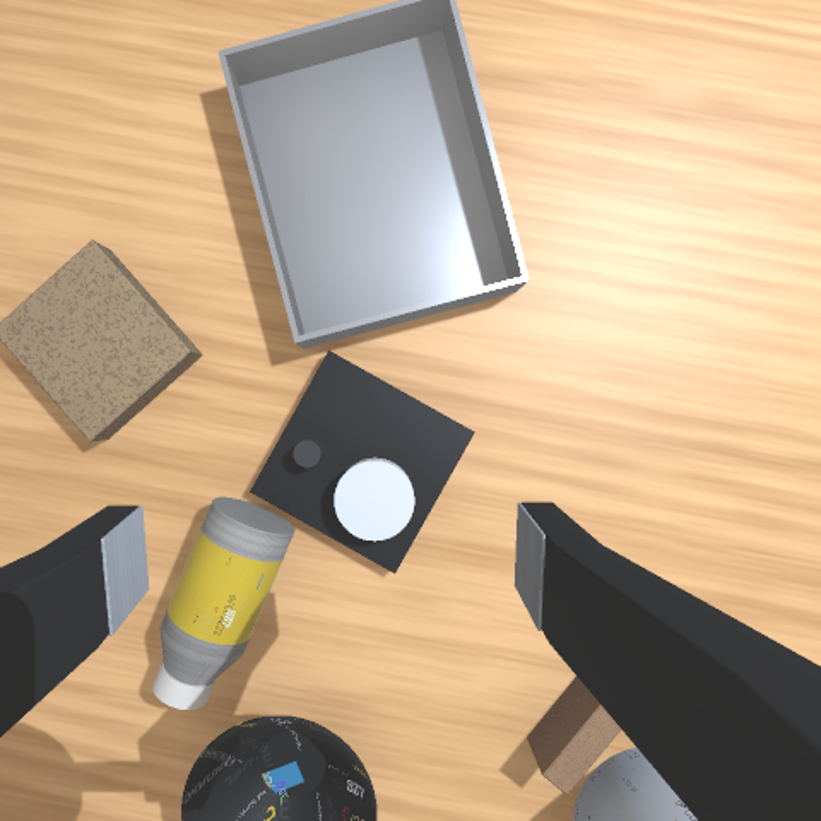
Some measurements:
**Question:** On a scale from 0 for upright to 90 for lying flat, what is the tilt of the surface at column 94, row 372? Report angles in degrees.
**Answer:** 90 deg.

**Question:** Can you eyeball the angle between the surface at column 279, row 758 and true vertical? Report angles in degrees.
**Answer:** 90 deg.

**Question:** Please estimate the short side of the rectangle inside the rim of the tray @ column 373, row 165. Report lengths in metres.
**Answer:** 0.117 metres.

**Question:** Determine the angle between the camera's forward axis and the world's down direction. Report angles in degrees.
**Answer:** 2 deg.

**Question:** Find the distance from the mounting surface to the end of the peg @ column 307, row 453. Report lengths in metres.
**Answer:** 0.014 metres.

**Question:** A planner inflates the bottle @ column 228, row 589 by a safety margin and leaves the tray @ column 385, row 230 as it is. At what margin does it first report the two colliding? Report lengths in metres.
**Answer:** 0.092 metres.

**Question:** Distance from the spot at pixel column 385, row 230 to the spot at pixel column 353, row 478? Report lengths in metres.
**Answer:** 0.139 metres.

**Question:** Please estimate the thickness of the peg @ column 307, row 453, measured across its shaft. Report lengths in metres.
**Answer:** 0.014 metres.

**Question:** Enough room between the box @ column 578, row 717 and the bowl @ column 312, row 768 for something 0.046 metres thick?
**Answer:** Yes.

